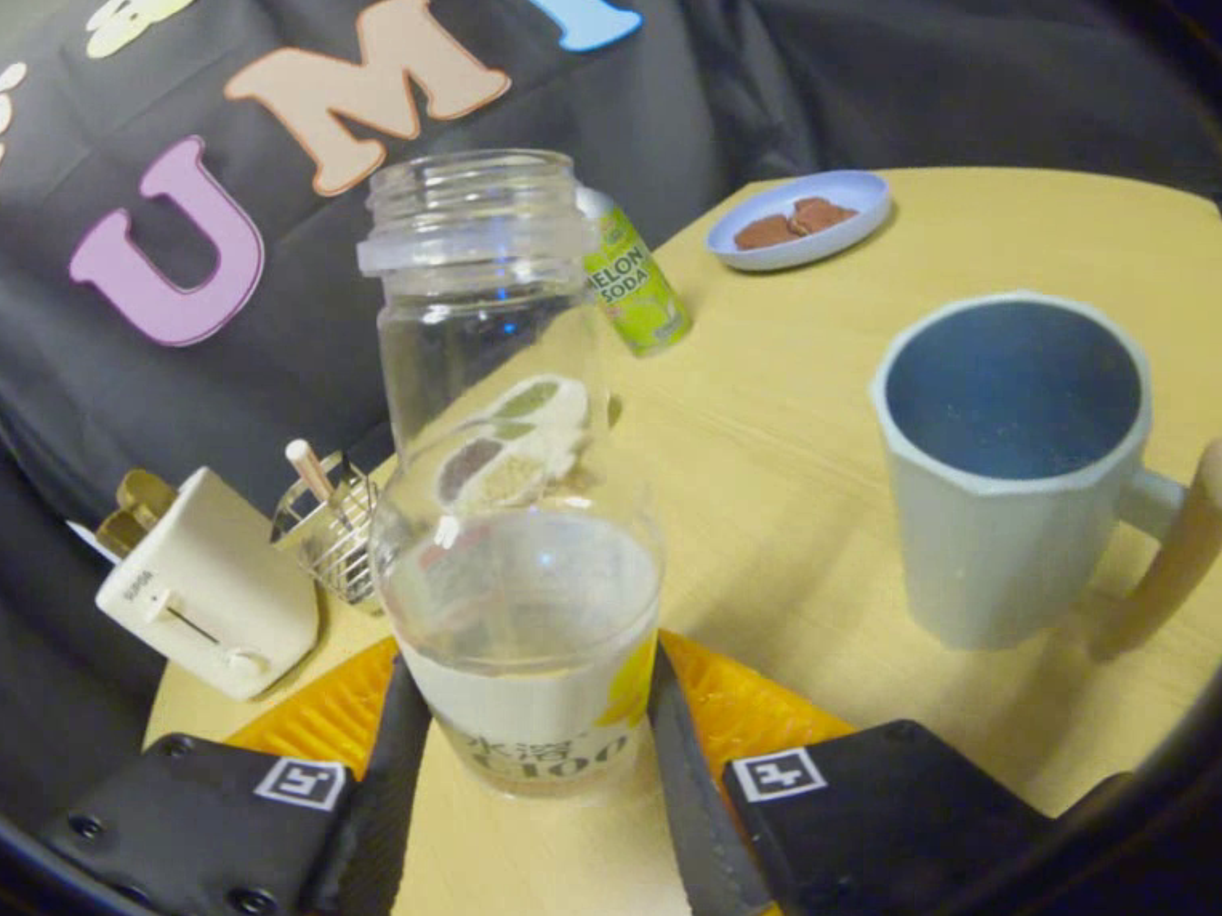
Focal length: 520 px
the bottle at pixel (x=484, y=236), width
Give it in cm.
3.7 cm
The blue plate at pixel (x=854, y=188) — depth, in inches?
17.4 in
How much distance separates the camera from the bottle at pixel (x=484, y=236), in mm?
78 mm
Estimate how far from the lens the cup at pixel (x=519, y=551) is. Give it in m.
0.089 m
